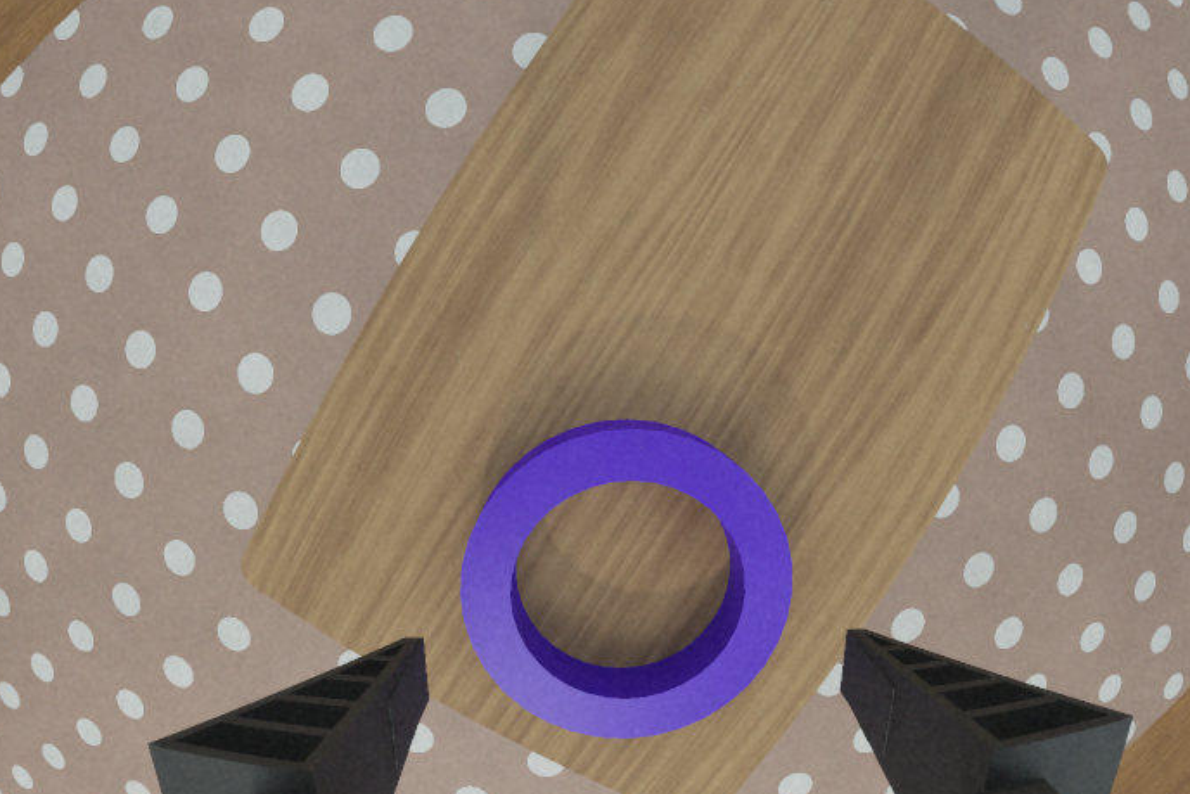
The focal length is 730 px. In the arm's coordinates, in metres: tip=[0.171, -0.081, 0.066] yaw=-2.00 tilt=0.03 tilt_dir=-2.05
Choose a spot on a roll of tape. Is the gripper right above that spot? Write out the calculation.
Roll of tape: pixel (635, 687)
Where the gripper would land: (618, 569)
Gap right in the image ≈ 0.006 m
Gap up in the image ≈ -0.039 m
Image right, in the arm's axes = (cos(yaw), sin(yaw)) = (cos(-2.00), sin(-2.00)) = (-0.416, -0.909)
Image up, in the arm's axes = (-sin(yaw), cos(yaw)) = (0.909, -0.416)
Move = gap right × image right + gap up × image up = 0.006 × (-0.416, -0.909) + (-0.039) × (0.909, -0.416) = (-0.038, 0.011) m
Goal = tip + move = (0.171, -0.081) + (-0.038, 0.011) = (0.133, -0.070) m
Distance to move = √((-0.038)² + 0.011²) = 0.040 m
Lined up (within 0.02 m)? 0.040 ≥ 0.02, so no
